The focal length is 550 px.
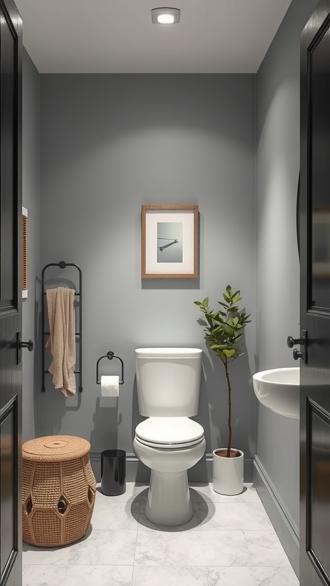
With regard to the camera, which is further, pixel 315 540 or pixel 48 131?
pixel 48 131

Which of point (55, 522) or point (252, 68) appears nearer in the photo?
point (55, 522)

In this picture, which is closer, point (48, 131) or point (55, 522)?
point (55, 522)

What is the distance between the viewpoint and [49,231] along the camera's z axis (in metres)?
3.39

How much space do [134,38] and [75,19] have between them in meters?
0.35

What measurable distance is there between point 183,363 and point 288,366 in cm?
81

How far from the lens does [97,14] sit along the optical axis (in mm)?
2621

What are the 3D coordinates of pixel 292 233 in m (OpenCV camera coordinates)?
(0.59, -0.27, 2.51)

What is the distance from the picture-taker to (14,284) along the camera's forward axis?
167 cm

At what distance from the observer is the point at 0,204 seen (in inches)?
58.7

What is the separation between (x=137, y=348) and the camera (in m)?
3.39

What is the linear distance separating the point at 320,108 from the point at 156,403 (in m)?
2.09

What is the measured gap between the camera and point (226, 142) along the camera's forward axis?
3.38 meters

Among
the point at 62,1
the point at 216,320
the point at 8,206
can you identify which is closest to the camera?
the point at 8,206

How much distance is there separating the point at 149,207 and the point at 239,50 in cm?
102

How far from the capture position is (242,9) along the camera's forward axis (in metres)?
2.57

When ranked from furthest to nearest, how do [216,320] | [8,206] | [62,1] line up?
[216,320]
[62,1]
[8,206]

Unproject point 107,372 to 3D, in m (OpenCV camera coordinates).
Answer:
(-0.35, 0.49, 3.39)

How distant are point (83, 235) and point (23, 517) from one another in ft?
5.40

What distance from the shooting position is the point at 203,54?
310 centimetres

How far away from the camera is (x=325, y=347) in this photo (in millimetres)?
1491

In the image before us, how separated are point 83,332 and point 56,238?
23.9 inches

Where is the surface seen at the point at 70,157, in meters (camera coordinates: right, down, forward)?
(-0.58, -0.84, 3.38)
